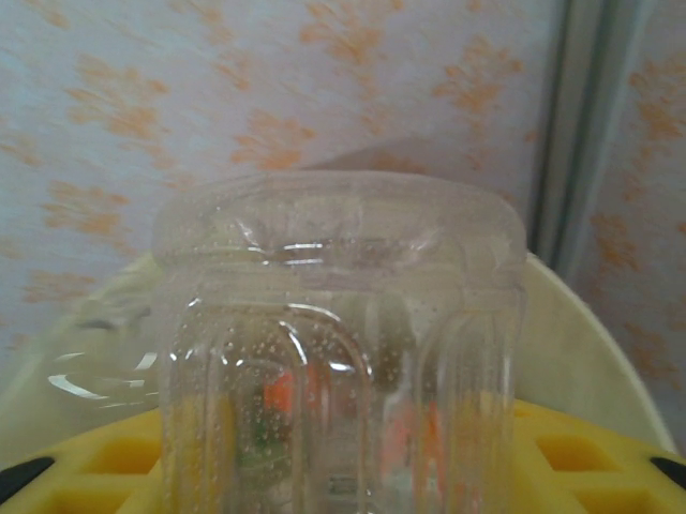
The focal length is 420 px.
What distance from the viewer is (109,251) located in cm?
32.5

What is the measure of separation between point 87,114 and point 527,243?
1.233ft

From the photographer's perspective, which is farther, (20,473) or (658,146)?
(658,146)

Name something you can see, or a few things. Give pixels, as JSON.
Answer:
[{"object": "clear plastic bottle", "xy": [338, 354]}]

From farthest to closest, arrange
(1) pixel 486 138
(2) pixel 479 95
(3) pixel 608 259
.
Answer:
(3) pixel 608 259
(1) pixel 486 138
(2) pixel 479 95

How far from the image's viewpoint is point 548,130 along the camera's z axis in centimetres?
30.0

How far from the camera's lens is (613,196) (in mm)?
302

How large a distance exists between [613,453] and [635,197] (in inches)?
10.54

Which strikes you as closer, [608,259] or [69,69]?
[69,69]

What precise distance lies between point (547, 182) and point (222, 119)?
24.6 centimetres

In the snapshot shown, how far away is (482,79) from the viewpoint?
27.8 cm

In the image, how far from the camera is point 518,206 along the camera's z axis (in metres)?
0.375

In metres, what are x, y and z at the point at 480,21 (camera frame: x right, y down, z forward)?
(0.080, -0.139, 0.249)

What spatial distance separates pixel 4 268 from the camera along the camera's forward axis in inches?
12.46

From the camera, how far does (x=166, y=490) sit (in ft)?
0.210

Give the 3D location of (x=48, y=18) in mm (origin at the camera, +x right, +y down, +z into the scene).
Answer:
(-149, -117, 208)

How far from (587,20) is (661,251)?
15.2 cm

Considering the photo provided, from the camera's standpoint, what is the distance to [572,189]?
12.75 inches
